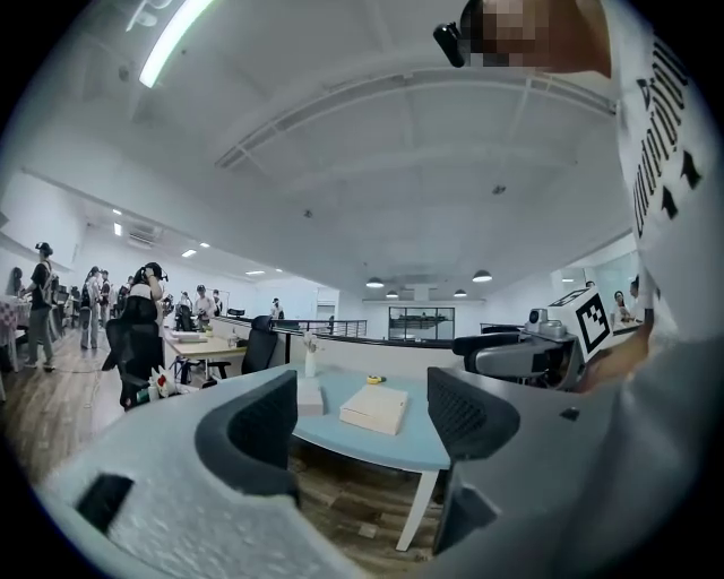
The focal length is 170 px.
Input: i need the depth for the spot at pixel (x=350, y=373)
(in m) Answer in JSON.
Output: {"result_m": 1.25}
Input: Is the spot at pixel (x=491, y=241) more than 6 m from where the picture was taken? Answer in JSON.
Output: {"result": false}
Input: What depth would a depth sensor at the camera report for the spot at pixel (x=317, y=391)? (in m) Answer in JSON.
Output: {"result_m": 0.77}
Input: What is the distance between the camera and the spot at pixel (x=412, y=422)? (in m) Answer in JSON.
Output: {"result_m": 0.60}
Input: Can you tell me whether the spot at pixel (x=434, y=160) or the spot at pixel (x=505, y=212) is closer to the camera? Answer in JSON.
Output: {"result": "spot at pixel (x=434, y=160)"}
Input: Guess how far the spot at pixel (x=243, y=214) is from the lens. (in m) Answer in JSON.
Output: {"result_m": 2.63}
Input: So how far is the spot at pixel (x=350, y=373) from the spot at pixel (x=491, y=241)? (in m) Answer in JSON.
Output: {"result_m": 5.29}
